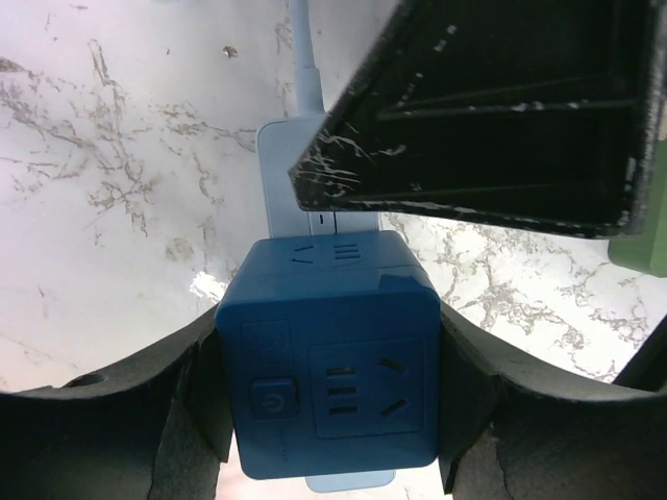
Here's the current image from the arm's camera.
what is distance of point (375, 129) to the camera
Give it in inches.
3.7 inches, roughly.
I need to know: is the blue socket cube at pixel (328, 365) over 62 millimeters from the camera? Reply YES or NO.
YES
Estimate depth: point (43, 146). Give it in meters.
Depth: 0.181 meters.
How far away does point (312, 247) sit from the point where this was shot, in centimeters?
It's about 14.4 centimeters away.
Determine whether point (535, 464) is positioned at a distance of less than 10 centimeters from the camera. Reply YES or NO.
YES
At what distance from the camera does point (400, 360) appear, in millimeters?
It's about 109 millimeters away.
